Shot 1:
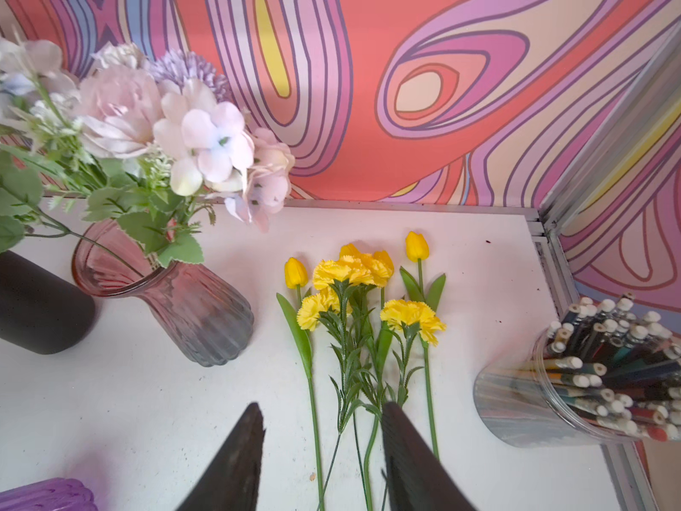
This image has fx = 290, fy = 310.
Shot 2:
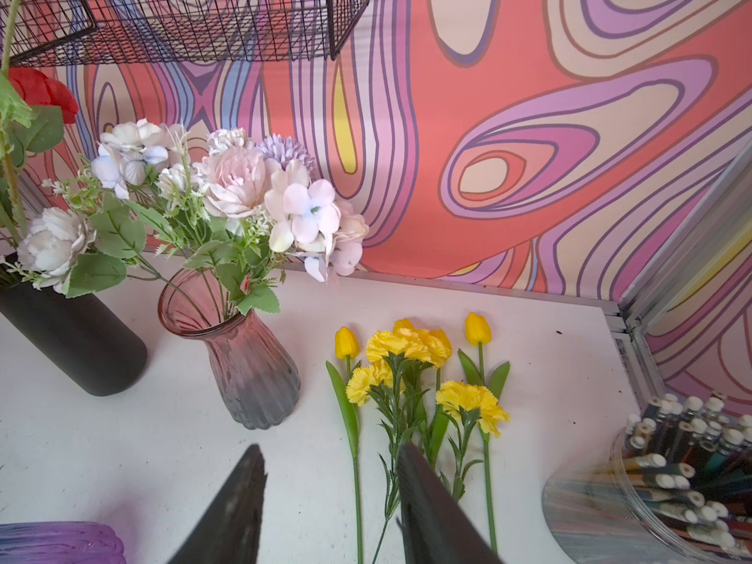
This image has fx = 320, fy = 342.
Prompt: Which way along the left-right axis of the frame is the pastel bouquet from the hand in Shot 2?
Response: left

